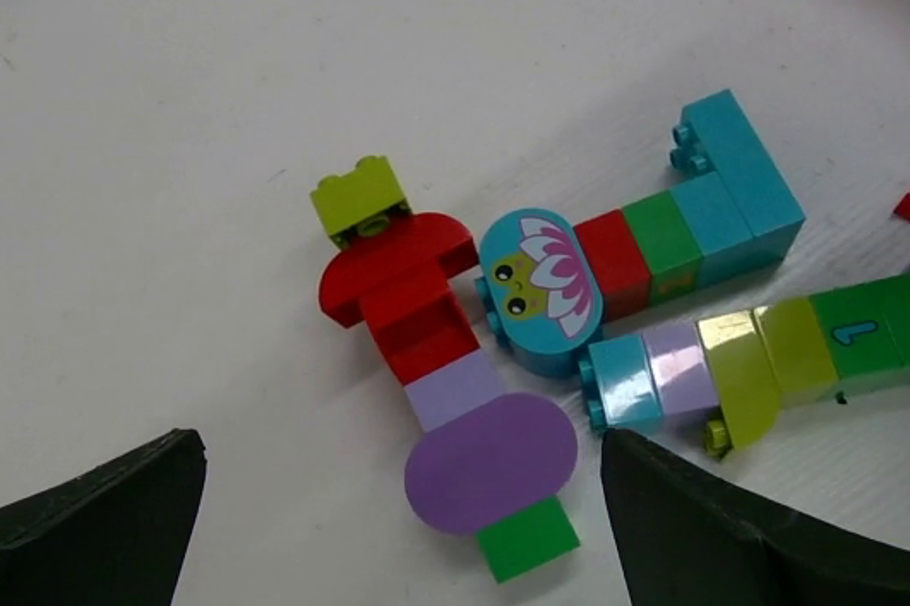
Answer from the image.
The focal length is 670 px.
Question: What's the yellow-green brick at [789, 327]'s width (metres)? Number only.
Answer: 0.02

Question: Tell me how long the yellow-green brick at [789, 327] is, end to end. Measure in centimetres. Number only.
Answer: 4

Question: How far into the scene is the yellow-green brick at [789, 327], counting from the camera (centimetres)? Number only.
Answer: 23

